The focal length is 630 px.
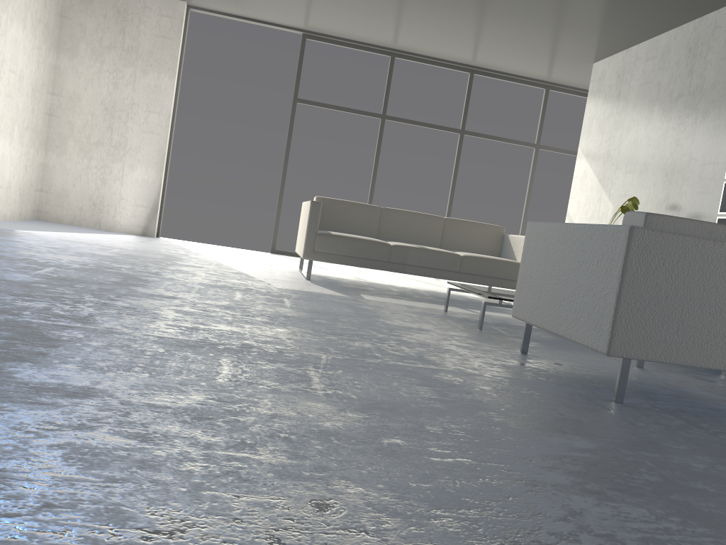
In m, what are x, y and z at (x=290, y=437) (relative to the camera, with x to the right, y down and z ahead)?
(-0.15, 0.34, 1.30)

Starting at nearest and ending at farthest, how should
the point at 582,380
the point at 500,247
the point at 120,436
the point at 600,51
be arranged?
the point at 120,436 → the point at 582,380 → the point at 500,247 → the point at 600,51

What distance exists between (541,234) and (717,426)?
3.31 feet

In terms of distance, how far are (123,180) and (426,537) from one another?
6429 millimetres

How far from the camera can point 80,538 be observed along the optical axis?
807 millimetres

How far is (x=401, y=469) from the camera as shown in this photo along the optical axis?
1218 millimetres

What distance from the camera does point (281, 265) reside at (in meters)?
5.67

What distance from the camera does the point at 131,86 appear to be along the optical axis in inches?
259

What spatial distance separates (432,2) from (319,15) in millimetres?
1366

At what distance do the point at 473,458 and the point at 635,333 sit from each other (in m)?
1.02

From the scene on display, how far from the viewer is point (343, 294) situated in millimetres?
4137

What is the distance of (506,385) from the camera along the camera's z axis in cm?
212

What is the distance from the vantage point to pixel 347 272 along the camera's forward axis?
614cm

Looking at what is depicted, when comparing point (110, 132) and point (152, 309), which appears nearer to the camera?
point (152, 309)

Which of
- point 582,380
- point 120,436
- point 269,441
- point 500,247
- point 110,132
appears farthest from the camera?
point 110,132

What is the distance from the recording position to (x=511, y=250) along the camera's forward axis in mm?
5369

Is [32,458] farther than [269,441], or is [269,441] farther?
[269,441]

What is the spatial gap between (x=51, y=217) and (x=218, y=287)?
13.1ft

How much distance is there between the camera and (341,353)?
222 cm

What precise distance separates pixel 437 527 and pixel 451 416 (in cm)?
65

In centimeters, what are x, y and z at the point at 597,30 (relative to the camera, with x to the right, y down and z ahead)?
(209, -215, 560)

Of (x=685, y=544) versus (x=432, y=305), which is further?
(x=432, y=305)

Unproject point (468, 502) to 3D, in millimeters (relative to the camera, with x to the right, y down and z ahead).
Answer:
(187, 406, 1110)
